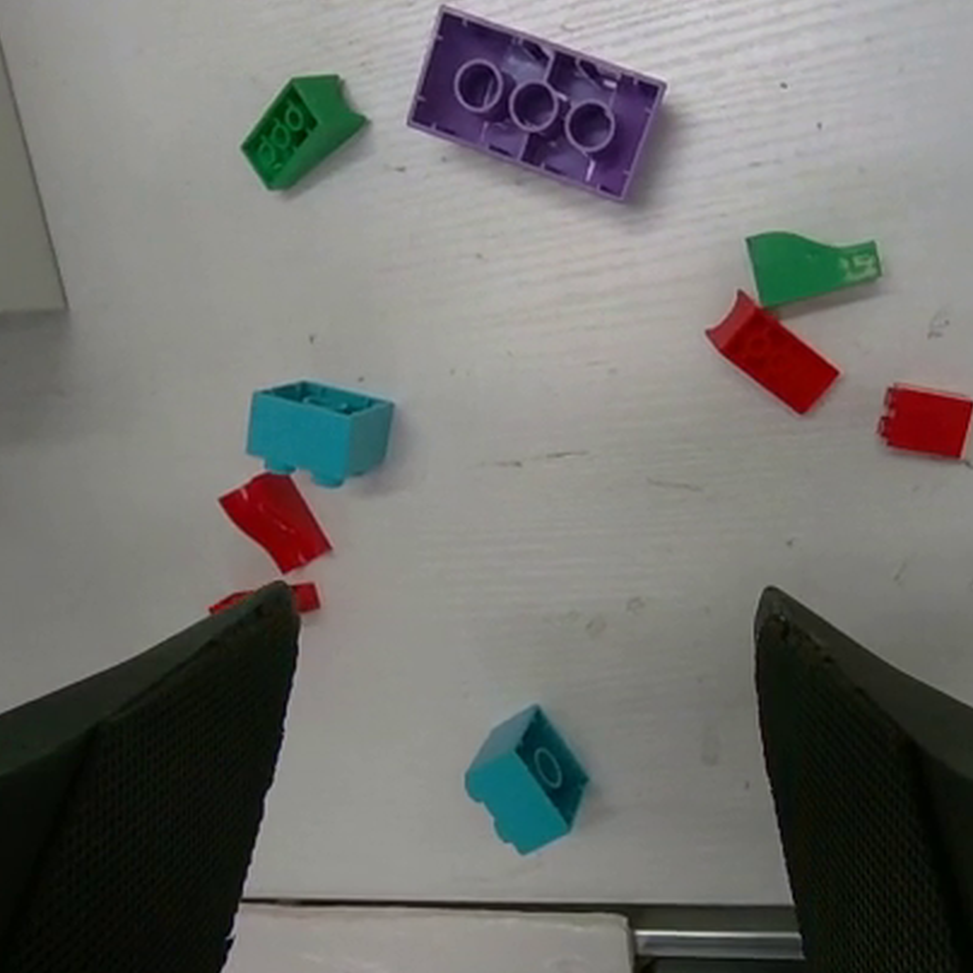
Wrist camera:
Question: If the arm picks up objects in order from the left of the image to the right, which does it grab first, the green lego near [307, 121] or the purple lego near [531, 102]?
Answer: the green lego

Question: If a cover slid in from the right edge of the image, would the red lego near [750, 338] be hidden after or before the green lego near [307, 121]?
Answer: before

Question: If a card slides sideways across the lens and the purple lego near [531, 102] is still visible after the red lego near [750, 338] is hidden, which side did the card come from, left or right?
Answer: right

